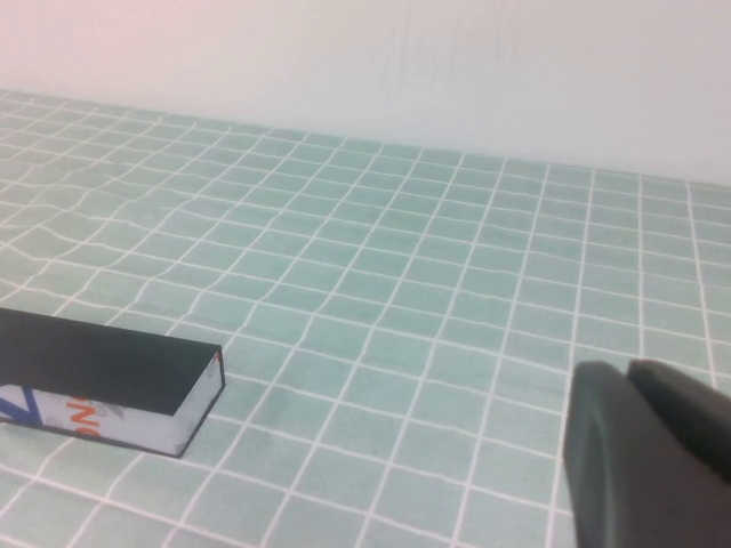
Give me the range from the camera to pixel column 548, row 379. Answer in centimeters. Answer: 48.7
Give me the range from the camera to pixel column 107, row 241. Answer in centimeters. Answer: 63.0
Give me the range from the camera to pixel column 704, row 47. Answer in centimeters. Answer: 69.5
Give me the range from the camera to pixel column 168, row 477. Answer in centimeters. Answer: 40.4
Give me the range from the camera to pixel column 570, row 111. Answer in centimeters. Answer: 77.0
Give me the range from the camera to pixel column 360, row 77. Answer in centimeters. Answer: 82.1
